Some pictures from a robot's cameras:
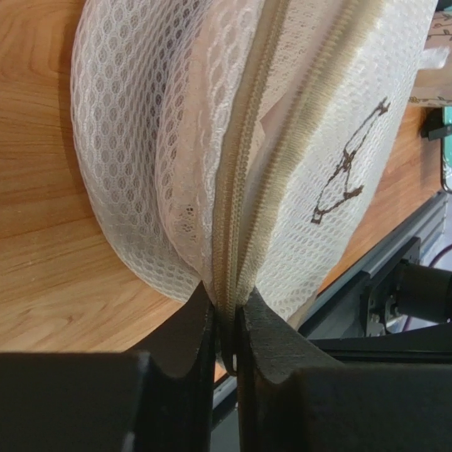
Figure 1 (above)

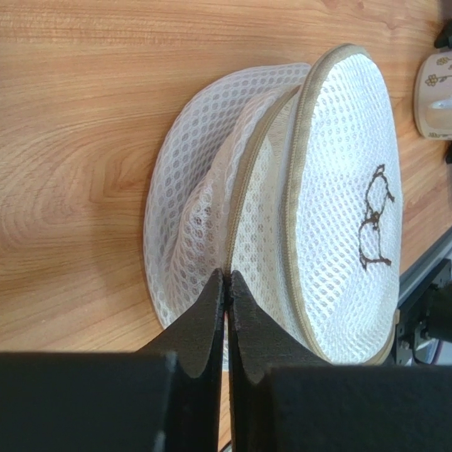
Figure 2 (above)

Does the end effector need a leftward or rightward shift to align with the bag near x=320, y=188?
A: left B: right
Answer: B: right
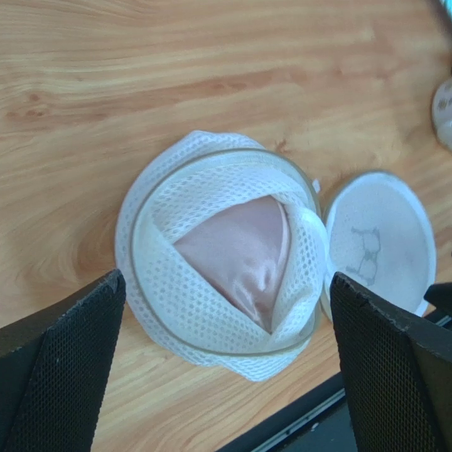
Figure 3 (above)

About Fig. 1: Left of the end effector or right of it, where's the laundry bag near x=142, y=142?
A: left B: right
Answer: A: left
